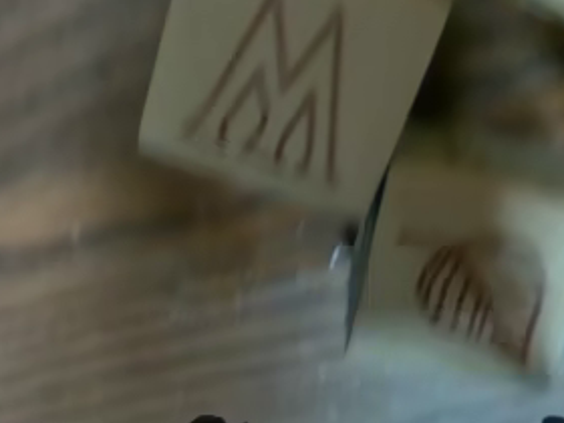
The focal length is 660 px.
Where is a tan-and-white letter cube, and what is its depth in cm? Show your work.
Pixel: (305, 27)
Endpoints: (168, 22), (409, 102)
Size in pixels = √((409 - 168)² + (102 - 22)²) = 254 px
Actual size ≈ 2.9 cm
Depth = focal length × actual size / size in pixels = 660 × 2.9 / 254 = 7.5 cm
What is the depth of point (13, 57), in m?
0.11
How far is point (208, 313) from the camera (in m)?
0.12
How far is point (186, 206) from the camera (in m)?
0.12
